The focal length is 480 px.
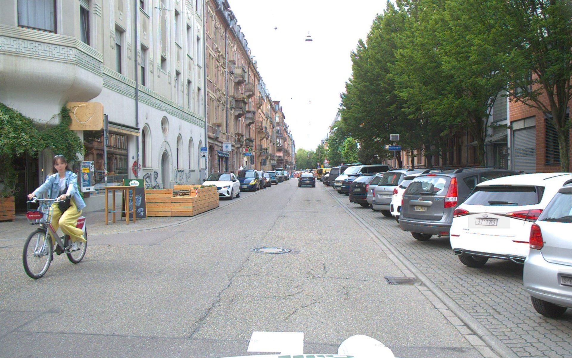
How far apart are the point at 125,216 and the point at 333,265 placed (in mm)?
9459

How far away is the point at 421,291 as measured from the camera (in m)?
6.53

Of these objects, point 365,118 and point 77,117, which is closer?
point 77,117

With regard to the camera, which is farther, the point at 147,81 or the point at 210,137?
the point at 210,137

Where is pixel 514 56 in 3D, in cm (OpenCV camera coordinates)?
(685, -348, 1470)

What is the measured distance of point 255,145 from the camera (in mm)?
73459

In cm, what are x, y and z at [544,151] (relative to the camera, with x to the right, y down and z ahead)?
(1287, -121, 2440)

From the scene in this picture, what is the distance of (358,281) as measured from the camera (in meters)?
7.08

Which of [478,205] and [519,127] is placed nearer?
[478,205]

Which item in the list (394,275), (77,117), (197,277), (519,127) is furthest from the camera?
(519,127)

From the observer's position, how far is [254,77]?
2880 inches

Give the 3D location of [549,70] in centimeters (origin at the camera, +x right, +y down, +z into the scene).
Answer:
(781, -304, 1453)

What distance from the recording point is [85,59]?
15710mm

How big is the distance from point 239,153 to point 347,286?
167 ft

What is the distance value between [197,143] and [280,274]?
2877 centimetres

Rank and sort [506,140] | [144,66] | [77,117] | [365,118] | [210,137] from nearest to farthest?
[77,117]
[144,66]
[506,140]
[365,118]
[210,137]

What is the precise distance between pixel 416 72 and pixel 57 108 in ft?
53.1

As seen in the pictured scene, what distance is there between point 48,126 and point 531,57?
15658mm

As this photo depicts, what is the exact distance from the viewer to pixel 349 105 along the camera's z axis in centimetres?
4203

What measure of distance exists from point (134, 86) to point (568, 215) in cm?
2047

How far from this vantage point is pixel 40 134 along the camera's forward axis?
48.7 ft

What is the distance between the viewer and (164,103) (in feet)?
88.1

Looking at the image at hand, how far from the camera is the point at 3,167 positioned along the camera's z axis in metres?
14.7
